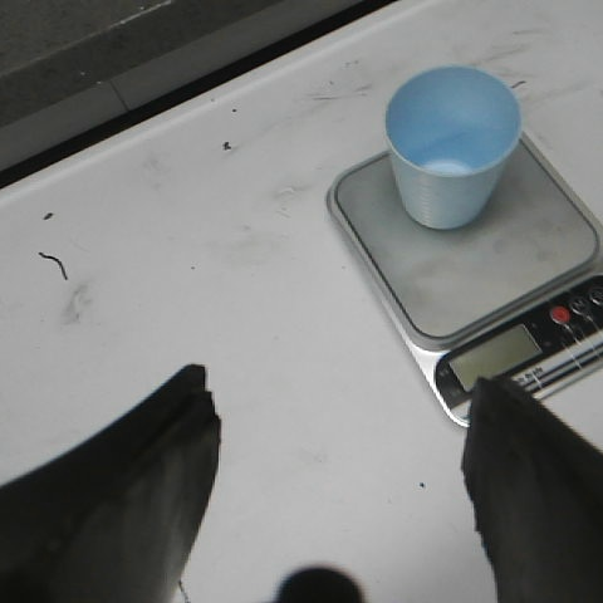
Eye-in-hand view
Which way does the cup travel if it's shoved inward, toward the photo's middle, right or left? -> Left
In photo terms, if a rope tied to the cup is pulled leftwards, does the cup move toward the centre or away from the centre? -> Toward the centre
